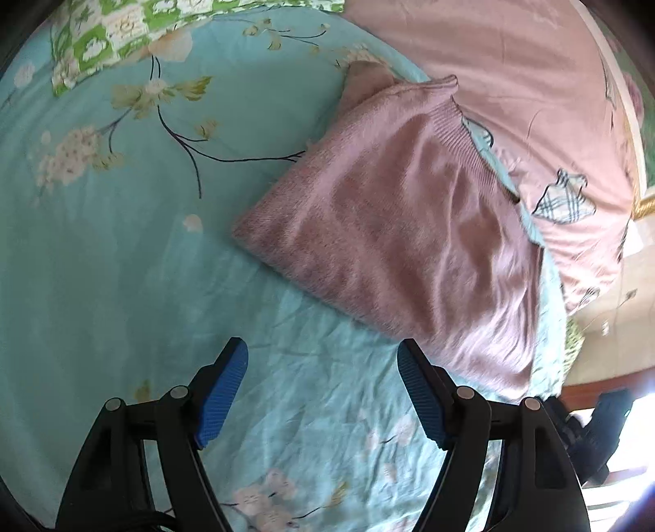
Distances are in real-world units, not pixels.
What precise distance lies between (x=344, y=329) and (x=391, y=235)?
0.238 feet

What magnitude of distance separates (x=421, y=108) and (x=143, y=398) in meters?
0.327

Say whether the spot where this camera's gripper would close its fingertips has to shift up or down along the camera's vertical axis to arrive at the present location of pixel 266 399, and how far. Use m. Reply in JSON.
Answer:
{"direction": "down", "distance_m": 0.036}

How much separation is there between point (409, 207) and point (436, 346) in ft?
0.368

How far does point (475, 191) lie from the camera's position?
9.65 inches

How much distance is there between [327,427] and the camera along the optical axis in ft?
0.473

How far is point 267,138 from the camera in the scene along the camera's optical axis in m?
0.160

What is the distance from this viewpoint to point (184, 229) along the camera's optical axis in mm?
124

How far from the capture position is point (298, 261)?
0.139 meters

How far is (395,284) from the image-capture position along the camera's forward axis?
171 millimetres

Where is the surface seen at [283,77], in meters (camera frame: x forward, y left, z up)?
(0.169, 0.034, 0.171)

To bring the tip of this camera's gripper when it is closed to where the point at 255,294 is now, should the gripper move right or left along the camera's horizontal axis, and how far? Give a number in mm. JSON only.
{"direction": "left", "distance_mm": 38}

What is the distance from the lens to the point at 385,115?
172 millimetres

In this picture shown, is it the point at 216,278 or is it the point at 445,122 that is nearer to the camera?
the point at 216,278

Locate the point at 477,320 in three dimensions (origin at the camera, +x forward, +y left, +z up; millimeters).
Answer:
(207, -147, -44)

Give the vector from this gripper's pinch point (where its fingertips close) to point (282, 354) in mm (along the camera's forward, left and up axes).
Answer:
(10, 23, -11)

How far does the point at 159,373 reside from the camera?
0.101 m

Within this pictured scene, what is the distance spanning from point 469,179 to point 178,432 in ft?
1.070

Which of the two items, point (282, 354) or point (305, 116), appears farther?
point (305, 116)

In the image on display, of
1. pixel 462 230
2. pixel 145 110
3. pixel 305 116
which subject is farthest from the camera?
pixel 462 230

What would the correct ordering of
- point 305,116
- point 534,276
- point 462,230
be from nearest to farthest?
point 305,116 → point 462,230 → point 534,276

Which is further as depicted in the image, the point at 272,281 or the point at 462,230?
the point at 462,230

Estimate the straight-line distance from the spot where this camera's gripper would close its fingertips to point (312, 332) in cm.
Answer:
2.4

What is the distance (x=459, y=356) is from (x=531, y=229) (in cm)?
40.9

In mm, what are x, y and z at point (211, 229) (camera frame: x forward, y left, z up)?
(132, 63, 25)

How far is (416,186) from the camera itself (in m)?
0.191

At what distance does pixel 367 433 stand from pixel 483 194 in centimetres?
31.3
